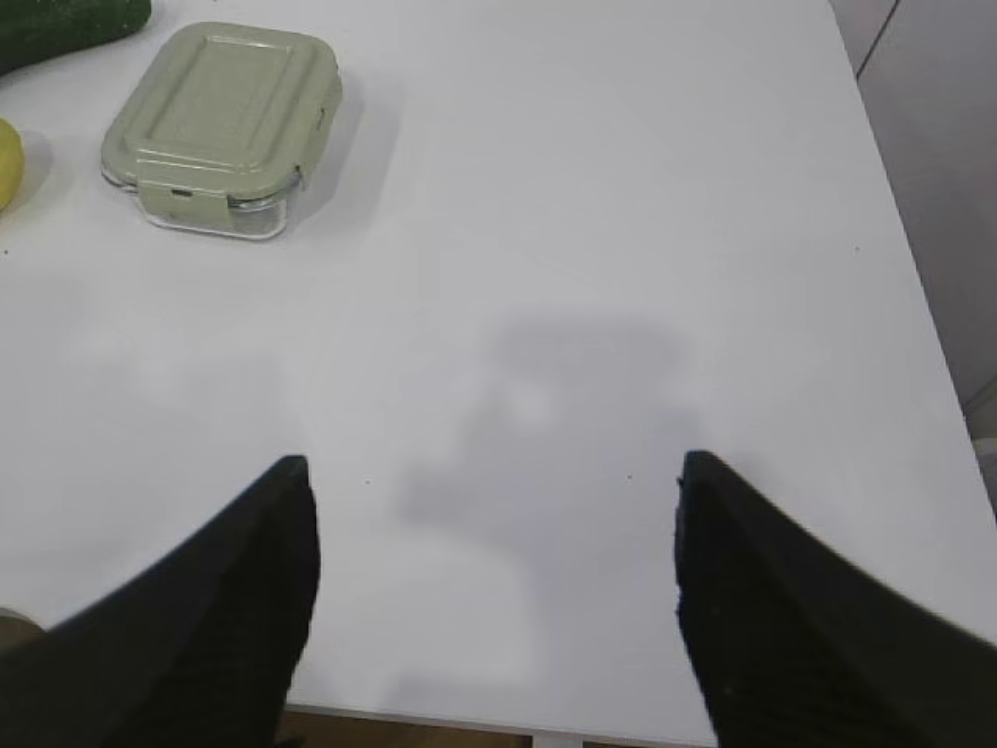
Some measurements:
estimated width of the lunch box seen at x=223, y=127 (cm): 11
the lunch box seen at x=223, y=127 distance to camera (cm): 41
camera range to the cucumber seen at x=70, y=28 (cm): 51
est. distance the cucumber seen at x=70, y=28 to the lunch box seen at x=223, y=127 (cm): 19
